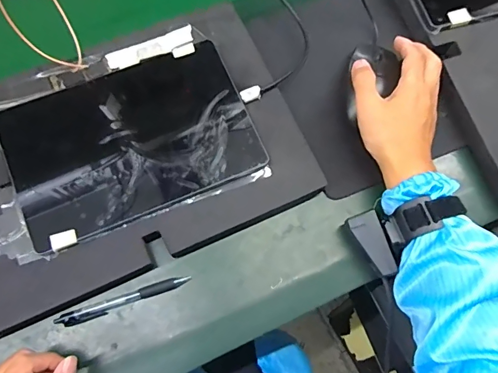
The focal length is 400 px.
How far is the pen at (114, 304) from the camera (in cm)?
41.7
